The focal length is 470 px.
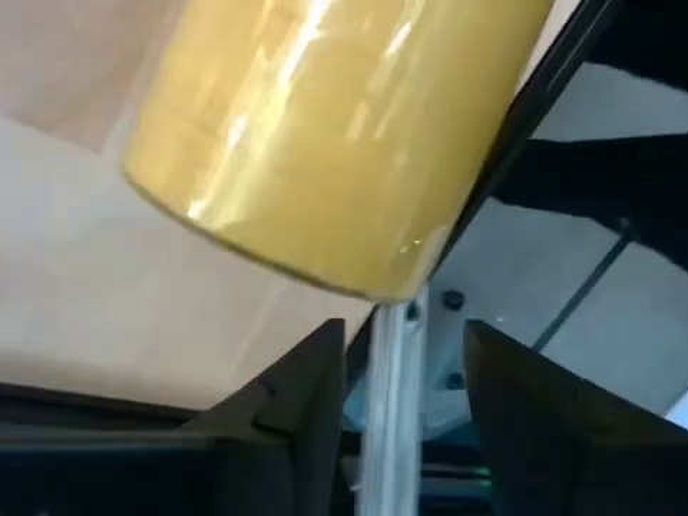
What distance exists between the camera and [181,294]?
0.234 metres

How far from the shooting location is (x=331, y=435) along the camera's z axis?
84mm

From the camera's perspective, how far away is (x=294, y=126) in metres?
0.104

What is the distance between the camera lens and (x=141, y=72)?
0.178 metres

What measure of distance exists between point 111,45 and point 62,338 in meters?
0.136

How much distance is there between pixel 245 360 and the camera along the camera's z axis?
0.892ft

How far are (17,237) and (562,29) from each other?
0.256m

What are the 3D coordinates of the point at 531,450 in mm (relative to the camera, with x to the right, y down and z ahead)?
(29, 30, 71)

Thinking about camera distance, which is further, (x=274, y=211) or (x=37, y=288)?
(x=37, y=288)

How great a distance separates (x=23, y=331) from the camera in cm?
21.6

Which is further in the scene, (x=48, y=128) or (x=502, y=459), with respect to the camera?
(x=48, y=128)

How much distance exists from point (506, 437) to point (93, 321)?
0.208m

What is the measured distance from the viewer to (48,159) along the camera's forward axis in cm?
18.3

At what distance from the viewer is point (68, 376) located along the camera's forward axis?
0.773ft

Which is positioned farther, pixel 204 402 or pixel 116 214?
pixel 204 402

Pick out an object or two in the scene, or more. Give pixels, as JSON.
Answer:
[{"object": "mug", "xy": [323, 129]}]

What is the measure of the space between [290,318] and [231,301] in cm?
3.7

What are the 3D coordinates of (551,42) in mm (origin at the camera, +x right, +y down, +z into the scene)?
(98, -102, 214)
